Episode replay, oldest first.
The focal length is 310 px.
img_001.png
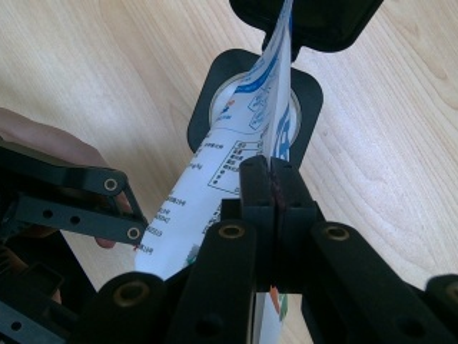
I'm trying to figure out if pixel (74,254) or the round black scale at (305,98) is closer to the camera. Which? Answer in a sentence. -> Looking at pixel (74,254) and the round black scale at (305,98), what sits nearer the lens is the round black scale at (305,98).
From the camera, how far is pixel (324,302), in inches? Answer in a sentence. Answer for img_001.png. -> Pixel (324,302) lies at roughly 2.6 inches from the camera.
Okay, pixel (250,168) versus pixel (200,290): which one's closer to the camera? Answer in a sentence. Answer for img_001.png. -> Measured from the camera, the closer of pixel (250,168) and pixel (200,290) is pixel (200,290).
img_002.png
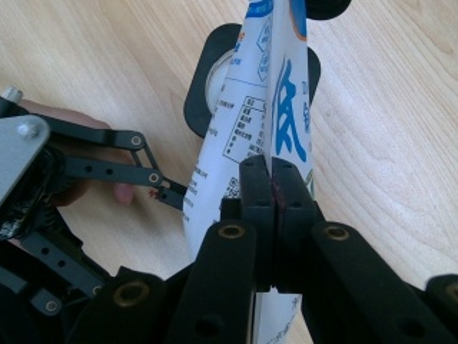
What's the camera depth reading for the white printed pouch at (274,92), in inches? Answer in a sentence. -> From where the picture was taken, the white printed pouch at (274,92) is about 4.5 inches away.
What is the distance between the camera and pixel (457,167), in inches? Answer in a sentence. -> The estimated depth of pixel (457,167) from the camera is 10.1 inches.
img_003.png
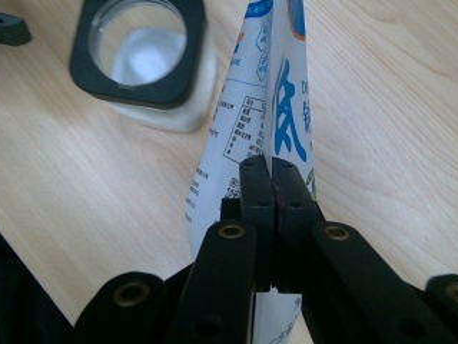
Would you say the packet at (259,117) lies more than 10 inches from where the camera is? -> no
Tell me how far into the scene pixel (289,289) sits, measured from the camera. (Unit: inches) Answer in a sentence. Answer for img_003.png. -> The distance from the camera to pixel (289,289) is 3.2 inches.
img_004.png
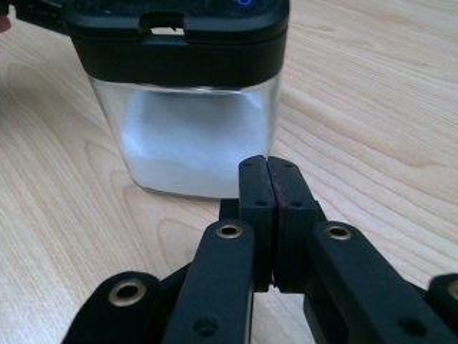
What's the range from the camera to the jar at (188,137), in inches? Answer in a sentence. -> The jar at (188,137) has a depth from the camera of 5.1 inches.
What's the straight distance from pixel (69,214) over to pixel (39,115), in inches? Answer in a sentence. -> The straight-line distance between pixel (69,214) and pixel (39,115) is 3.6 inches.
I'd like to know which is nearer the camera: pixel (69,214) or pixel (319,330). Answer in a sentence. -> Pixel (69,214) and pixel (319,330) differ in depth, and the closer of them is pixel (319,330).
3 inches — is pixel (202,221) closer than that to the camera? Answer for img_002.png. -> no
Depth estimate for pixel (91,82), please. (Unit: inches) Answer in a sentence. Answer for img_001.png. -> The estimated depth of pixel (91,82) from the camera is 10.9 inches.
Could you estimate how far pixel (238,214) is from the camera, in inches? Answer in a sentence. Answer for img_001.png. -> The camera sees pixel (238,214) at a depth of 3.4 inches.
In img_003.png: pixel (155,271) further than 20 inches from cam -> no
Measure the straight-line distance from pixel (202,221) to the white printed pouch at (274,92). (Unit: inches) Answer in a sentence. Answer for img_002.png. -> A string stretched from pixel (202,221) to the white printed pouch at (274,92) would measure 2.7 inches.
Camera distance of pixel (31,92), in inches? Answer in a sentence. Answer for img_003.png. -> From the lens, pixel (31,92) is about 10.6 inches away.
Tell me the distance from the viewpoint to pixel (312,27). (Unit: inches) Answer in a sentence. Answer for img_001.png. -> From the look of it, pixel (312,27) is 6.6 inches from the camera.
